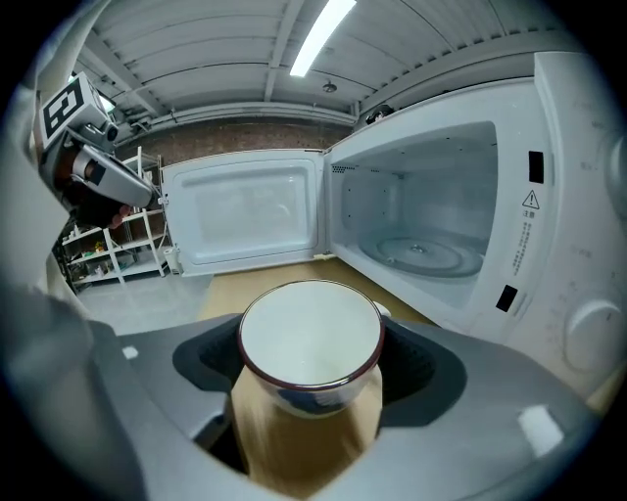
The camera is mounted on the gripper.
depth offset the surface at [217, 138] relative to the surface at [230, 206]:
1.67 m
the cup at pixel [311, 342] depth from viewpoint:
0.06 m
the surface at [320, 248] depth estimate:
0.34 m
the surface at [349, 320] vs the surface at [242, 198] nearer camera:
The surface at [349, 320]
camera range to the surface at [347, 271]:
0.29 m
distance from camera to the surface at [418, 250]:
0.25 m
